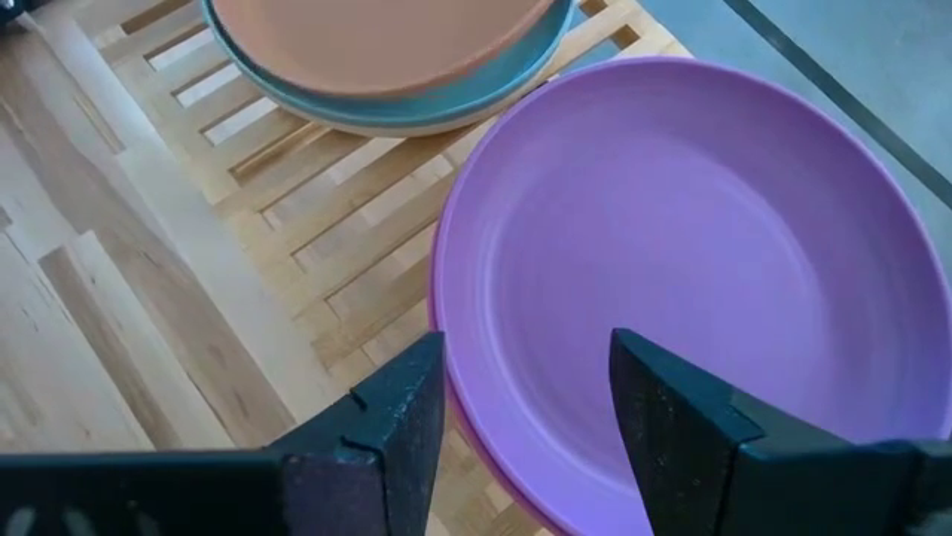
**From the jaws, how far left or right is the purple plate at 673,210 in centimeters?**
I'd say 7.0 centimeters to the right.

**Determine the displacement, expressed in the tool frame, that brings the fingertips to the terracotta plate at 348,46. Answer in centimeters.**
It's 7.8 centimeters to the left, 7.5 centimeters up and 16.6 centimeters forward.

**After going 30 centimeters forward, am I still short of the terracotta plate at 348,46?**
No.

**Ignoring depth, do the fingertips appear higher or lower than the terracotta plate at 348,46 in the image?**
In the image, the fingertips appear lower than the terracotta plate at 348,46.

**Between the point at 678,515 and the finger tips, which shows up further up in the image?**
In the image, the finger tips appear further up.

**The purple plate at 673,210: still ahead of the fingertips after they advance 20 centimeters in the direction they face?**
No.

